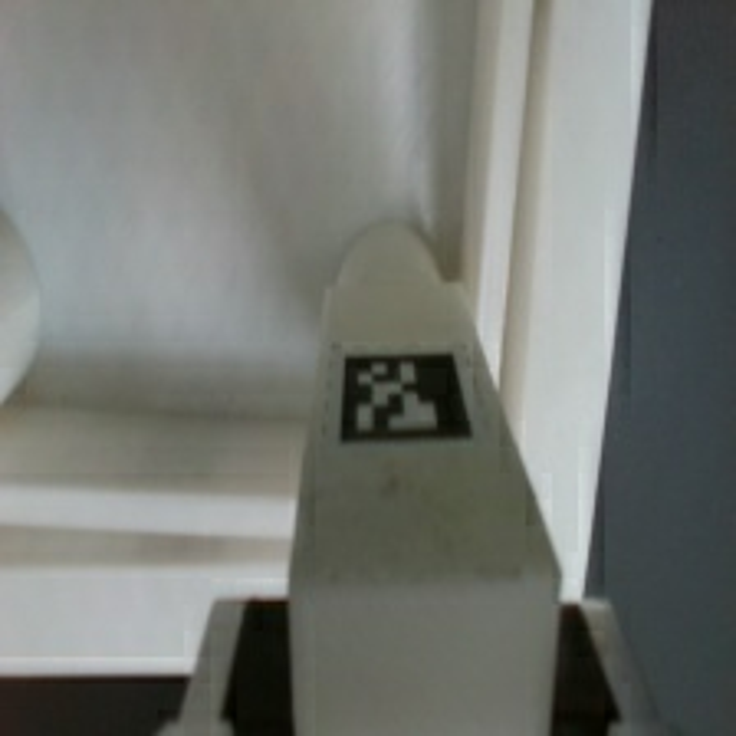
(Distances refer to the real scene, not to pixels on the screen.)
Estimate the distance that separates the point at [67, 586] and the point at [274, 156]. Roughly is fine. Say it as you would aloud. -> Eighty-seven millimetres
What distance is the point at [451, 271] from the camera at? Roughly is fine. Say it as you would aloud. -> One hundred forty-nine millimetres
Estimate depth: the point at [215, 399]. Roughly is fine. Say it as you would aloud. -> One hundred fifty-six millimetres
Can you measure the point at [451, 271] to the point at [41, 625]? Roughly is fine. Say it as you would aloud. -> One hundred twenty-eight millimetres
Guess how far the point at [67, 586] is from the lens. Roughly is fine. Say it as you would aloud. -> One hundred forty-two millimetres
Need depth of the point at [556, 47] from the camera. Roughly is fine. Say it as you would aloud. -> One hundred twelve millimetres
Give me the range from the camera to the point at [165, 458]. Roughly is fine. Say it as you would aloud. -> One hundred forty-three millimetres
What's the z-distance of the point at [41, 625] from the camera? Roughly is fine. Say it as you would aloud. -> One hundred forty-four millimetres
